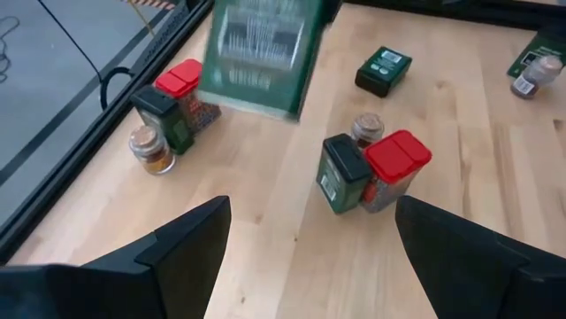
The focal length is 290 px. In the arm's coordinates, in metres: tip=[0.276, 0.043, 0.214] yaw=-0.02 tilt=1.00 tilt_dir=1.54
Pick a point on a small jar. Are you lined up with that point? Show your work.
Small jar: pixel (150, 149)
Spot straight below the gripper: (291, 314)
Gap right in the picture ≈ -0.168 m
Gap up in the picture ≈ 0.167 m
Picture right, in the arm's axes = (cos(yaw), sin(yaw)) = (cos(-0.02), sin(-0.02)) = (1.000, -0.020)
Picture up, in the arm's axes = (-sin(yaw), cos(yaw)) = (0.020, 1.000)
Move = gap right · picture right + gap up · picture up = -0.168 · (1.000, -0.020) + 0.167 · (0.020, 1.000) = (-0.165, 0.170) m
Target = tip + move = (0.276, 0.043) + (-0.165, 0.170) = (0.111, 0.213) m
Length of the move = √((-0.165)² + 0.170²) = 0.237 m
Lined up (within 0.02 m)? 0.237 ≥ 0.02, so no
